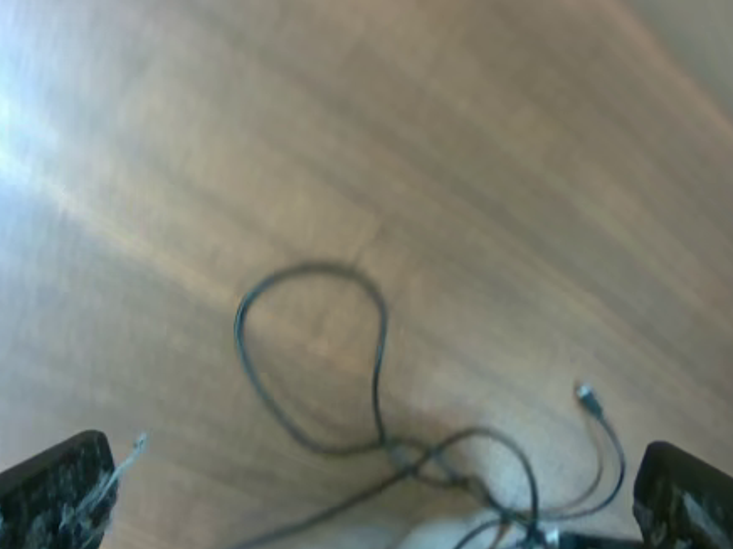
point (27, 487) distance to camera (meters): 0.07
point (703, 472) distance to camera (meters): 0.08
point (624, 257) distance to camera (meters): 0.44
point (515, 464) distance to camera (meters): 0.39
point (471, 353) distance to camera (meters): 0.38
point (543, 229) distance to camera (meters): 0.41
